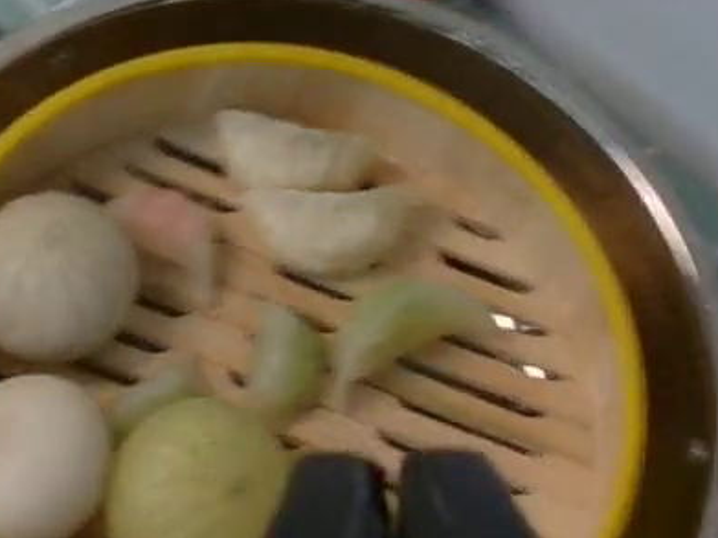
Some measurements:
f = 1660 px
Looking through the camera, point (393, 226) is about fifty centimetres away.
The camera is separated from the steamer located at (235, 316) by fifty centimetres.
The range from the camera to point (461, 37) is fifty-one centimetres.
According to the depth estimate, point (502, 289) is fifty-one centimetres from the camera.
